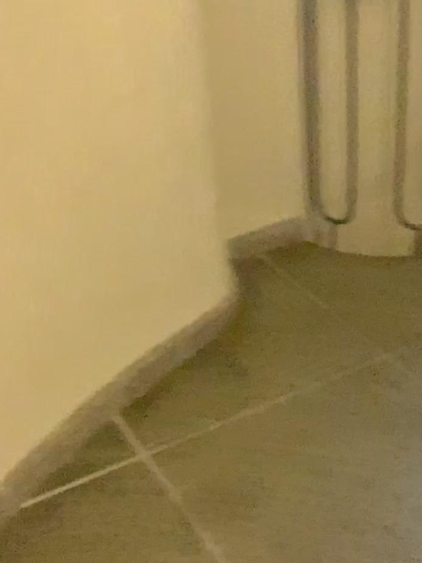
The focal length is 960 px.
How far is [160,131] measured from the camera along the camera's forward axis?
84.7 inches

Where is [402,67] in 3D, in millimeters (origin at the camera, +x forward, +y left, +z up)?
(2845, -561, 627)

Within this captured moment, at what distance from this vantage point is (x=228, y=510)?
78.6 inches

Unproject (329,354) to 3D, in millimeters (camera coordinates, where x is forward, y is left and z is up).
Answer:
(2436, -301, -187)

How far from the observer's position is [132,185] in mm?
2133

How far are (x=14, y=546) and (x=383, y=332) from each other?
1.10 m

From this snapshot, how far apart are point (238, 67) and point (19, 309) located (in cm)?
102

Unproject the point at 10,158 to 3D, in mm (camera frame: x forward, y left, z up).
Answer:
(1824, 377, 230)

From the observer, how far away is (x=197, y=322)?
2438mm

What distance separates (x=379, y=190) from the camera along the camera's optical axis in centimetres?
297

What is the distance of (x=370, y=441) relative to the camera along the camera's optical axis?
2.14 meters

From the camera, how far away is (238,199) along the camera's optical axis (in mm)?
2727

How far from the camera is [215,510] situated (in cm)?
200

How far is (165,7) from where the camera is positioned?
205 centimetres
